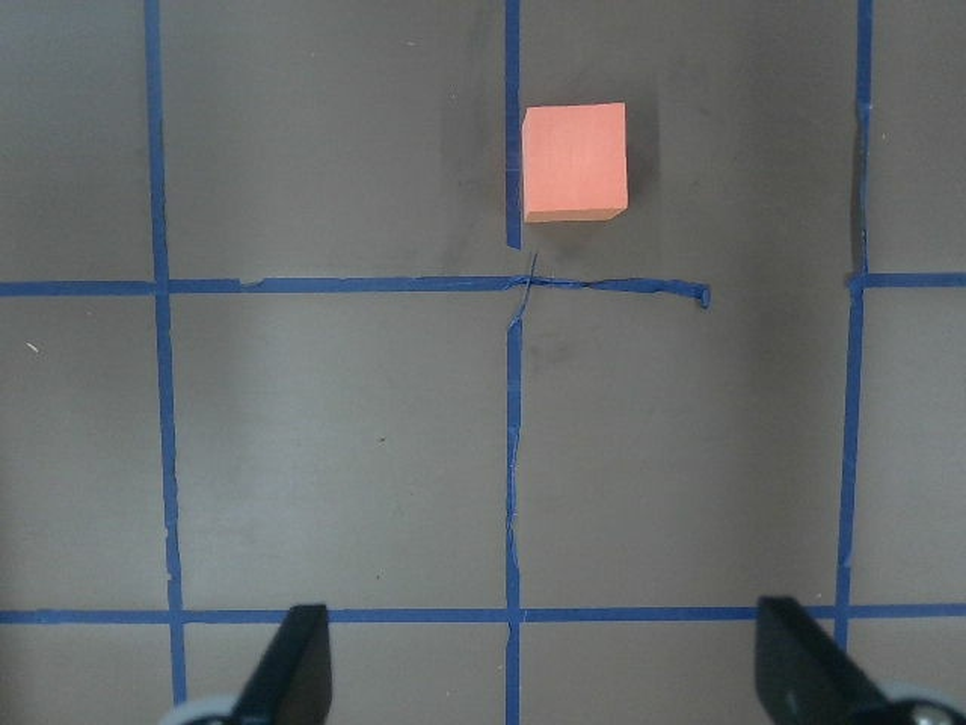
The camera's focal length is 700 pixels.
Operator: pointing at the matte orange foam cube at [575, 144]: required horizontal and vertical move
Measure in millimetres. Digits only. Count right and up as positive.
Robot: 39, 161
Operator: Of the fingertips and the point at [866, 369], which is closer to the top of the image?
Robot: the point at [866, 369]
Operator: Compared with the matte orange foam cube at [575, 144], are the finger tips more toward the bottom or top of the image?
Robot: bottom
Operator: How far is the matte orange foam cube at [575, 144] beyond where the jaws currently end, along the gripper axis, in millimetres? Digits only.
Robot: 273
